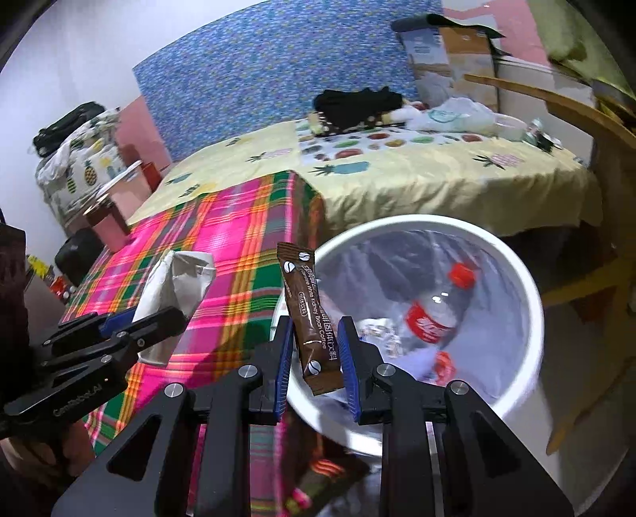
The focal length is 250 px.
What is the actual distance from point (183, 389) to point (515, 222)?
2.553 ft

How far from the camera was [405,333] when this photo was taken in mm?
269

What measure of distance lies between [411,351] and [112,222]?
0.648 meters

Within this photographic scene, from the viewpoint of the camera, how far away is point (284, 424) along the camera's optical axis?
0.165 metres

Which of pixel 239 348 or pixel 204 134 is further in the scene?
pixel 204 134

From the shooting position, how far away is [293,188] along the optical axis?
44.1 cm

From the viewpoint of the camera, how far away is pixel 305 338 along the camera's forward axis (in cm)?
11.1

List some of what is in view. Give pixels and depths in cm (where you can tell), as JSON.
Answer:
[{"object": "plastic bottle", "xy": [437, 314], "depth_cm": 24.4}, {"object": "pink cup", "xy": [111, 223], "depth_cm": 43.4}, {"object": "bin", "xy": [533, 318]}, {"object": "brown coffee sachet", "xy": [312, 314], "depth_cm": 11.8}]

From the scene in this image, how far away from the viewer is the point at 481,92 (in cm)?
72.1

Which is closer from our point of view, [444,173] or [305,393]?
[305,393]

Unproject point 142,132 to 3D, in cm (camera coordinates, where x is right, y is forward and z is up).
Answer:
(-115.0, 119.3, 89.7)

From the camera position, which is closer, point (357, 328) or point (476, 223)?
point (357, 328)

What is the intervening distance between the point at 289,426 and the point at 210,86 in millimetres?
1592

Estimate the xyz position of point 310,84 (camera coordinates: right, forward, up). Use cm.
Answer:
(-0.4, 110.1, 100.3)

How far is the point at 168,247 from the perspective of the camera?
40.3 cm

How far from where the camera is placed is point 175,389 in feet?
0.205

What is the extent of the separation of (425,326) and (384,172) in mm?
449

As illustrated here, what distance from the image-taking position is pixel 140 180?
1058 millimetres
